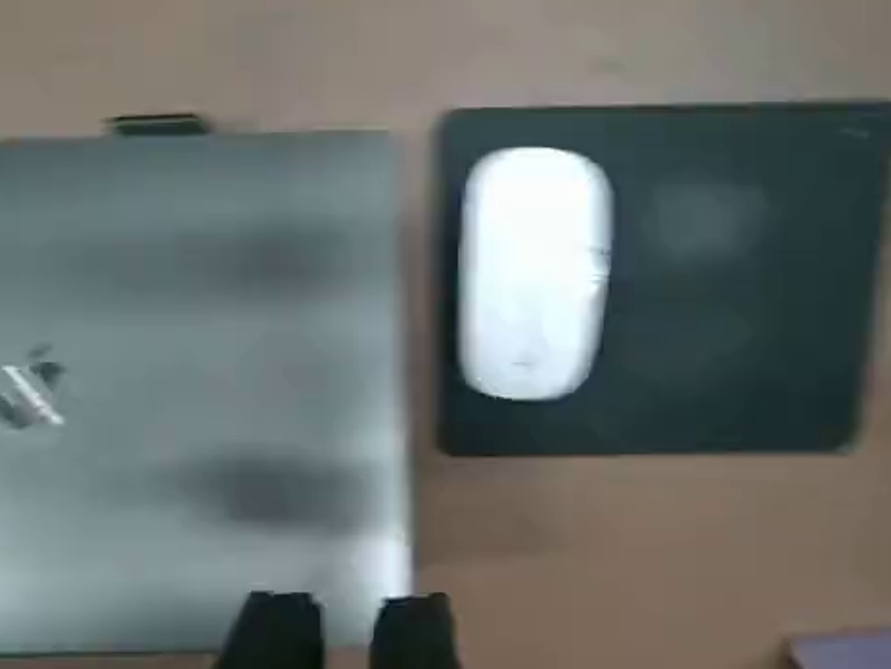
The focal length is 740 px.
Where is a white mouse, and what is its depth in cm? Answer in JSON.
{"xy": [535, 211], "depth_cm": 31.6}
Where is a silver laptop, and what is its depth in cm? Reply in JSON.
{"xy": [92, 392], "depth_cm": 30.1}
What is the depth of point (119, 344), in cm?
30.2
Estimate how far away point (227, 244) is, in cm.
30.4
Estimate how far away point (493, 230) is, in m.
0.32
